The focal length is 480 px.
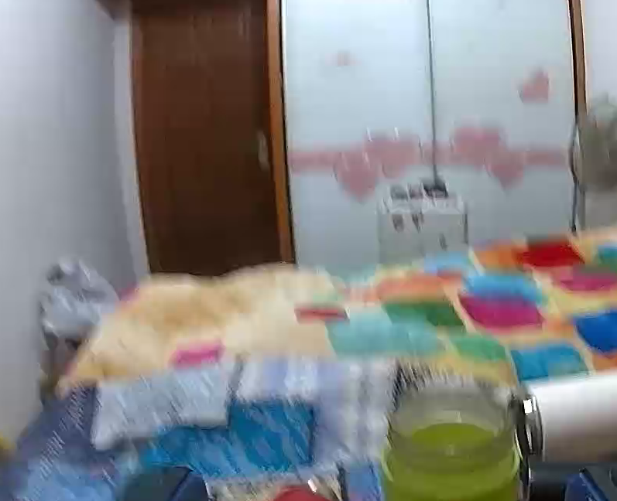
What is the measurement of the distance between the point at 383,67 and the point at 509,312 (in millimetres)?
1628

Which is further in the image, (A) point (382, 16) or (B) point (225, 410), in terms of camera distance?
(A) point (382, 16)

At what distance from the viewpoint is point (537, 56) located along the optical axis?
6.857ft

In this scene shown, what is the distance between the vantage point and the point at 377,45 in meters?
2.124

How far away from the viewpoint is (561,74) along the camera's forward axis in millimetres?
2101

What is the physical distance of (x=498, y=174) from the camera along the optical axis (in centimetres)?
220.9

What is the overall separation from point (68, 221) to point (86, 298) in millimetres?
514

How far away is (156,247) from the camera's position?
2.937 metres

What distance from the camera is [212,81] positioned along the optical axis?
2745 mm

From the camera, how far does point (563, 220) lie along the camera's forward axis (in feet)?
7.312

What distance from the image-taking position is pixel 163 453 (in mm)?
593

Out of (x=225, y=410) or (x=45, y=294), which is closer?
(x=225, y=410)

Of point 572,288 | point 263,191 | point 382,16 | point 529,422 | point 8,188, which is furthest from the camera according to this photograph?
point 263,191

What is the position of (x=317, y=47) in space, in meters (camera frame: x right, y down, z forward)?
(0.012, -0.975, 2.135)

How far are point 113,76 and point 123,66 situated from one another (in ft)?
0.290

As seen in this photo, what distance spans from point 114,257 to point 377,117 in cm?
161.2

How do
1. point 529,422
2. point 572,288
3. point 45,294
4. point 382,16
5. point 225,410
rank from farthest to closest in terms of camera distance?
point 382,16, point 45,294, point 572,288, point 225,410, point 529,422

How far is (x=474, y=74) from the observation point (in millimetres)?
2127

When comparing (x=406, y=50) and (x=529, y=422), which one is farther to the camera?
(x=406, y=50)

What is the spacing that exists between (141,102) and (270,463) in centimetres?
270.4

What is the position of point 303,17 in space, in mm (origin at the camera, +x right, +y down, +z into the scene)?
(-62, -1131, 2107)

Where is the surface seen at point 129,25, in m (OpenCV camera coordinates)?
(-1.175, -1.468, 2.661)

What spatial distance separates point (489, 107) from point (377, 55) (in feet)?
1.959
